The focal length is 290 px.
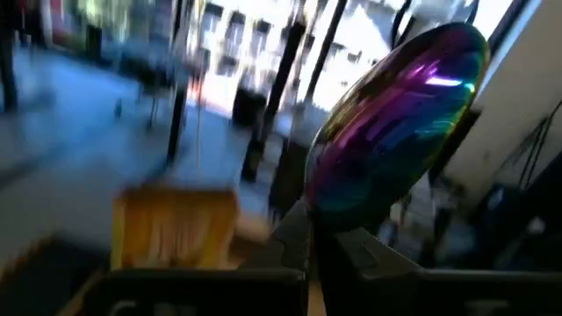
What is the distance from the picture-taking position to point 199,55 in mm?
3088

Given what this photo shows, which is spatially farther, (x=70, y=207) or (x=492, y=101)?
(x=492, y=101)

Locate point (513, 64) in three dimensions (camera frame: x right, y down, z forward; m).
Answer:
(2.204, -0.925, 2.697)

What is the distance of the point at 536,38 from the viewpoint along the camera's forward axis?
2589 millimetres

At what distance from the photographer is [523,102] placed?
9.217ft

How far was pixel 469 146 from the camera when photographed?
3.021 meters

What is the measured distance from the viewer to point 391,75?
72mm

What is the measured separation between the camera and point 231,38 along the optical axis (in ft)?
9.892

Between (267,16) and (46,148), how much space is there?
7.587ft

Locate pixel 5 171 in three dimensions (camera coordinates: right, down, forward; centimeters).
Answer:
(-188.9, 7.3, 191.3)

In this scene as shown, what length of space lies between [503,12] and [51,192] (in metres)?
3.959

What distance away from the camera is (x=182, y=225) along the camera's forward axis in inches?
16.76

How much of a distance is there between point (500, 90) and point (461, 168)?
859 millimetres

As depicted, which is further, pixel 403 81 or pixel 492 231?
pixel 492 231

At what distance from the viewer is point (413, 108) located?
0.224 ft

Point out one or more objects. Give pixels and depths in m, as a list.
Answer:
- shiny rainbow spoon (396,123): 0.070 m

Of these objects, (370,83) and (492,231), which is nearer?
(370,83)

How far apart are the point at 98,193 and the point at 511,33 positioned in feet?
12.310
